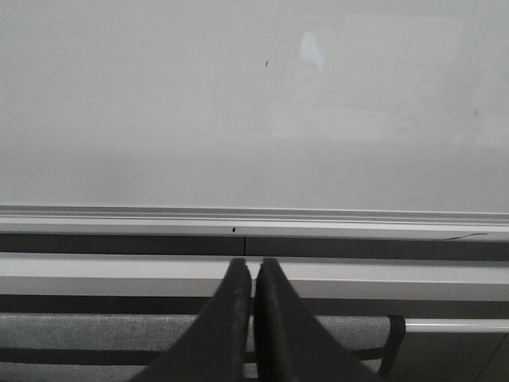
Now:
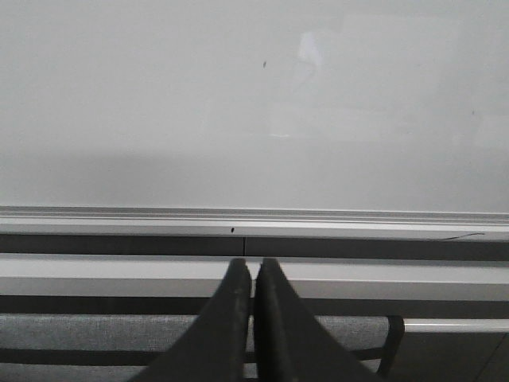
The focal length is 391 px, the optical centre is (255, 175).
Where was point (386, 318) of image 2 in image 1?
[387, 318]
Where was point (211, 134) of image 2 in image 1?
[212, 134]
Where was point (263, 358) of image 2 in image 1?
on the gripper
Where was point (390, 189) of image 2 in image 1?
[391, 189]
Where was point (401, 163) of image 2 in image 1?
[402, 163]
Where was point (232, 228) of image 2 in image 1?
[233, 228]
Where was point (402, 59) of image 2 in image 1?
[403, 59]
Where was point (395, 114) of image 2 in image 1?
[397, 114]
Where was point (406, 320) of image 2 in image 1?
[407, 320]
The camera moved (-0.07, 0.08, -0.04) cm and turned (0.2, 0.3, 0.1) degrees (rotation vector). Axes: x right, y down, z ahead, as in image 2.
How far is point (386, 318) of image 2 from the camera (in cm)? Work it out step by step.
Same point in image 1: (387, 318)
Lens distortion: small
Without the rotation = (387, 318) rotated by (-0.2, -0.3, -0.1) degrees = (385, 319)
Disparity in x = 385 - 386 = -1 px, too small to triangulate
Depth ≈ 29.1 cm
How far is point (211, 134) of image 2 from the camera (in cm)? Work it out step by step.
Same point in image 1: (212, 134)
Lens distortion: small
Without the rotation = (212, 134) rotated by (-0.2, -0.3, -0.1) degrees = (210, 135)
Disparity in x = 210 - 211 = -1 px, too small to triangulate
Depth ≈ 24.7 cm
